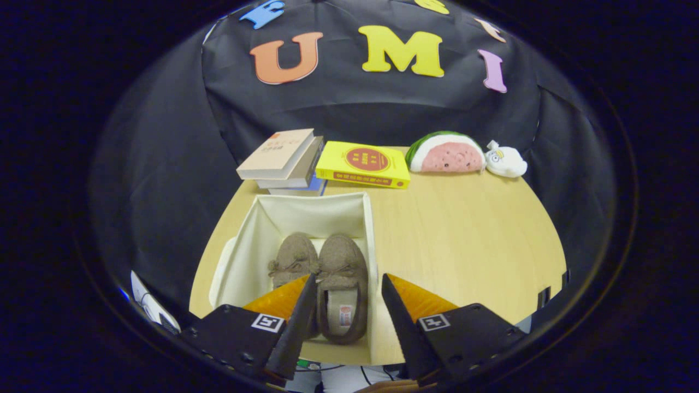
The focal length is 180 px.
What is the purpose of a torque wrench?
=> A torque wrench is used to tighten a fastener to a specified torque.
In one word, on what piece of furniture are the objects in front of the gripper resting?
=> Table
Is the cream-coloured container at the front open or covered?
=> The cream-coloured container is open at the top.
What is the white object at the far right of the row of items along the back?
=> It appears to be a small white soft toy.
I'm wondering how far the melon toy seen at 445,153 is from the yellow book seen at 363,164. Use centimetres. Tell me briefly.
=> I'd say 26.6 cm.
